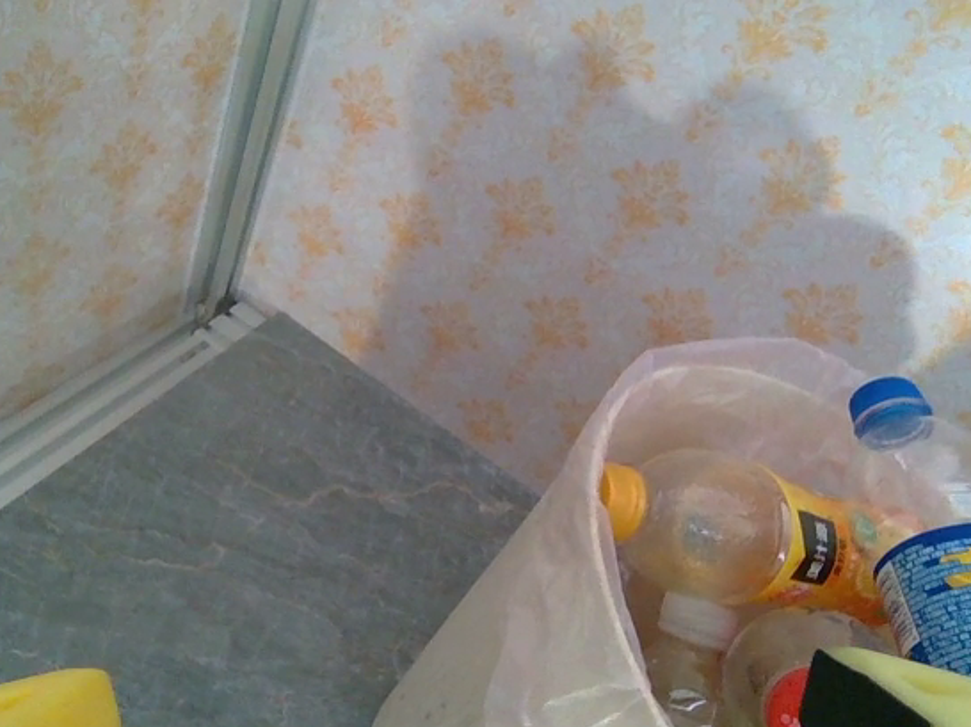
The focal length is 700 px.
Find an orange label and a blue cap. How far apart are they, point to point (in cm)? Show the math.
Orange label: at (826, 573), depth ≈ 29.5 cm
Blue cap: at (890, 407), depth ≈ 31.5 cm
Difference in the image plane ≈ 8.2 cm
Depth difference = 31.5 − 29.5 = 2.0 cm
Distance = √(difference in the image plane² + depth difference²) = √(8.2² + 2.0²) = 8.4 cm
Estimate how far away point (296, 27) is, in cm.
49.9
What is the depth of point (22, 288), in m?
0.465
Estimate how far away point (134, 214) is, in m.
0.520
